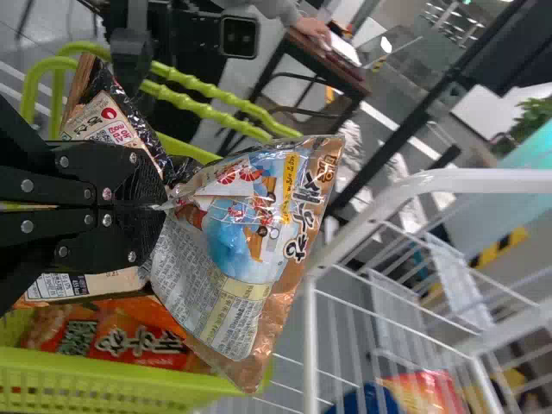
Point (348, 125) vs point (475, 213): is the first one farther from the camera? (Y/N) Y
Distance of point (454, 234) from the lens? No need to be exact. 2.1 metres
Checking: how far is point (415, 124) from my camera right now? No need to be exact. 1.8 metres
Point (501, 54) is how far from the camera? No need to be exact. 1.4 metres
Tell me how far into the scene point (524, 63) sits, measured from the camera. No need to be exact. 1.4 metres
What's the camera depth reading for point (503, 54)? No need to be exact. 1.4 metres
